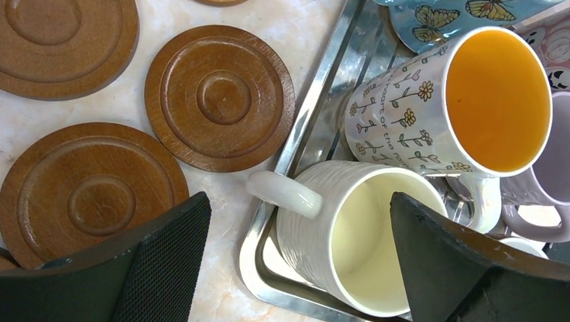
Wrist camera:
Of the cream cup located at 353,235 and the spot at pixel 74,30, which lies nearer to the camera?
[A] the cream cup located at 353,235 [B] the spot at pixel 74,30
[B]
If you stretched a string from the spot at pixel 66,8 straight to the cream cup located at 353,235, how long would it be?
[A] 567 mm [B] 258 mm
[B]
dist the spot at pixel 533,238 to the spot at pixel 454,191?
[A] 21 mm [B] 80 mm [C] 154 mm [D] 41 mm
[B]
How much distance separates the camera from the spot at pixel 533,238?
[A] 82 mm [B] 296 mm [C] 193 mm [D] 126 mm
[B]
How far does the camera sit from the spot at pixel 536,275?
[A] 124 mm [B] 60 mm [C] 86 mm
[B]
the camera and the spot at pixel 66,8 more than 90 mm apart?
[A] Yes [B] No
[A]
